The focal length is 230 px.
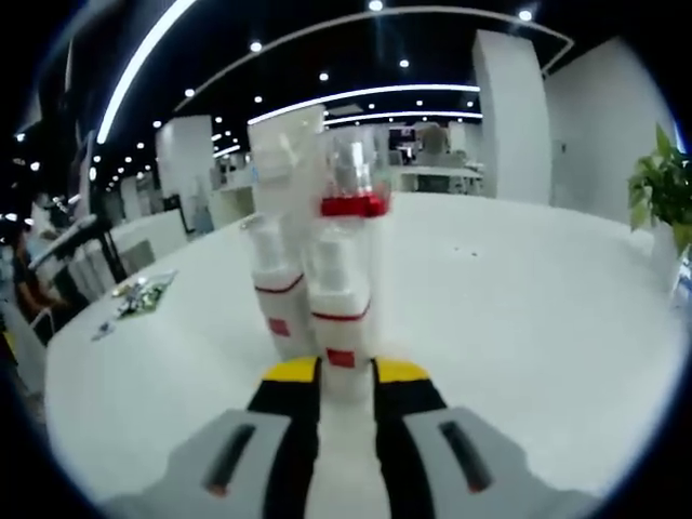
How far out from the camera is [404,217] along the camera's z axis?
52.8 cm

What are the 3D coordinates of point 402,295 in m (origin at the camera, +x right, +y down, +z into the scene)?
(0.063, 0.042, 0.246)

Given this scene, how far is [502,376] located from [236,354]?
230mm

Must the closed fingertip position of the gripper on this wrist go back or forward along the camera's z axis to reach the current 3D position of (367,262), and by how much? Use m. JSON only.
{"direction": "back", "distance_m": 0.020}

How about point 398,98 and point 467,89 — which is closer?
point 467,89

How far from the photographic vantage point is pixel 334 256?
0.326 ft

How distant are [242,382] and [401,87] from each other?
5.119 metres

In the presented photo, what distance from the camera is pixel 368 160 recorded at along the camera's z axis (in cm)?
11.3

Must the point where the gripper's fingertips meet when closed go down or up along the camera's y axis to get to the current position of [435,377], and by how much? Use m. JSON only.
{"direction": "down", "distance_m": 0.034}

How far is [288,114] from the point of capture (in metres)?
0.119

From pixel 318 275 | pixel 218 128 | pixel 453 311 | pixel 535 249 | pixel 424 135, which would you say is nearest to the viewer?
pixel 318 275

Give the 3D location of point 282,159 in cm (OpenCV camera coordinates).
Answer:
(-3.9, -6.1, 12.8)

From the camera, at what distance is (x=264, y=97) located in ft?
12.487

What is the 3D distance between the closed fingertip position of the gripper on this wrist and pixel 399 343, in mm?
66

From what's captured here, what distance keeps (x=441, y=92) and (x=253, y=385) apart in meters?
5.983

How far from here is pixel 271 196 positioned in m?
0.138

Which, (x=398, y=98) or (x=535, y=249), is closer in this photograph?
(x=535, y=249)

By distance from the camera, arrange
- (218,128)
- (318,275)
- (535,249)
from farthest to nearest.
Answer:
(218,128) → (535,249) → (318,275)

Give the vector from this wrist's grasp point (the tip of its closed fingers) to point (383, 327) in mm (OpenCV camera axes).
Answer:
(24, 10, 76)

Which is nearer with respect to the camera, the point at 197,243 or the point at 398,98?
the point at 197,243

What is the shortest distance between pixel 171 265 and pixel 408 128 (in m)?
4.903

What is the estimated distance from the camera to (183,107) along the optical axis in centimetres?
285.3

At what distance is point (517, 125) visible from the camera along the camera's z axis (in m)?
1.509

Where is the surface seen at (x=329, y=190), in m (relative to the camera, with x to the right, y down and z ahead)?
(-0.009, -0.038, 0.123)

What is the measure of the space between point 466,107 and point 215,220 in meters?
6.243

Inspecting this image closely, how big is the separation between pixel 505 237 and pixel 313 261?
1.404 ft

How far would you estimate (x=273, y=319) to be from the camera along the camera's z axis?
138 mm
